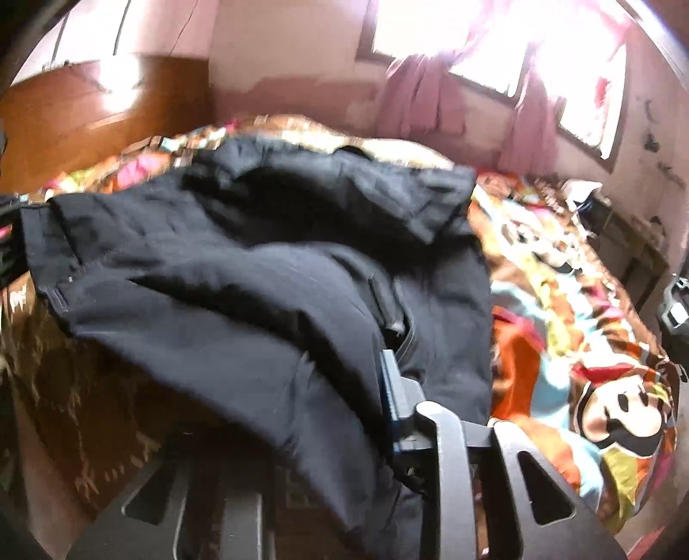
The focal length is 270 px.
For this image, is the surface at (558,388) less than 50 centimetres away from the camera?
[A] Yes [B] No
[A] Yes
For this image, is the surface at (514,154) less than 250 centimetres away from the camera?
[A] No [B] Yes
[B] Yes
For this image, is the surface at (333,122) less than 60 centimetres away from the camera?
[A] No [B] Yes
[A] No
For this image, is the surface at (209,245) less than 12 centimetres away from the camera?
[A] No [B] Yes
[A] No
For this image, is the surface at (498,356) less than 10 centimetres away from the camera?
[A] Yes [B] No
[B] No
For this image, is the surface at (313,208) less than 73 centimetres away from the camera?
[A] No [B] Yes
[B] Yes
